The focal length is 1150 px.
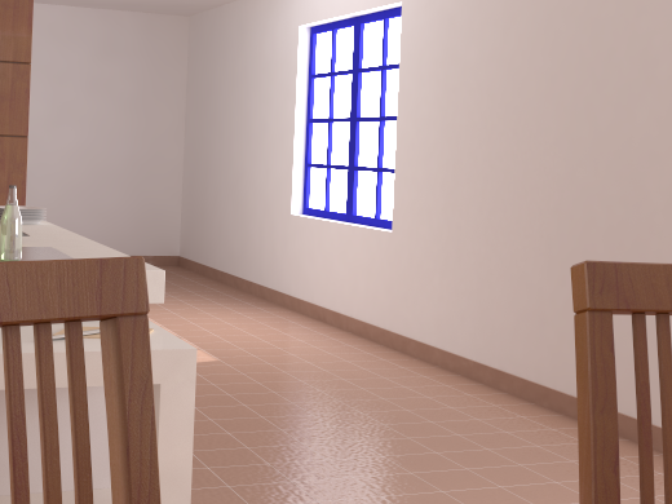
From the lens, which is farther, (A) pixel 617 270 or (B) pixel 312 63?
(B) pixel 312 63

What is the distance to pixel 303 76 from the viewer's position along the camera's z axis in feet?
28.4

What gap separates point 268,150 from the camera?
361 inches

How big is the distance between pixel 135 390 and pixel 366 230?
21.1ft

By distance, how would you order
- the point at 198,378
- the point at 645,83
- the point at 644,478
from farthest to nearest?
the point at 198,378 → the point at 645,83 → the point at 644,478

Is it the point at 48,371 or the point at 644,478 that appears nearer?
the point at 48,371

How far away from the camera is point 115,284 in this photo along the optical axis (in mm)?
1084

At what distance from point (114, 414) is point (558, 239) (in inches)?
182

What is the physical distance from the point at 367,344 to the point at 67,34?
5.27 metres

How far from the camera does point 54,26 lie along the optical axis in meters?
10.8

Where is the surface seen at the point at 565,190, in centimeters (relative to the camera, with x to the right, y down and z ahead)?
(109, -29, 547)

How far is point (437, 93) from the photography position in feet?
21.7

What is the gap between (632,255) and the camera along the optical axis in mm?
5018

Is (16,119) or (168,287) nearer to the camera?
(16,119)

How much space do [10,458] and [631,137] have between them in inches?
171

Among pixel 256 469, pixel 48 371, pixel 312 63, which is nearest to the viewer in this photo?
pixel 48 371

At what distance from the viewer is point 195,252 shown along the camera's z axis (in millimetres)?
10973

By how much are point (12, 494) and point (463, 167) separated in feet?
17.9

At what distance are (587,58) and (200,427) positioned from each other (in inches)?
95.3

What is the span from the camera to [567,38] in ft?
17.8

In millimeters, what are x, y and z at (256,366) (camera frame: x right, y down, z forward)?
(-436, 622, 6313)

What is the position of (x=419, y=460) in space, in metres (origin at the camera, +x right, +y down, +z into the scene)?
(0.32, 0.81, 4.52)

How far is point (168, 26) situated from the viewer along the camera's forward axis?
11214mm
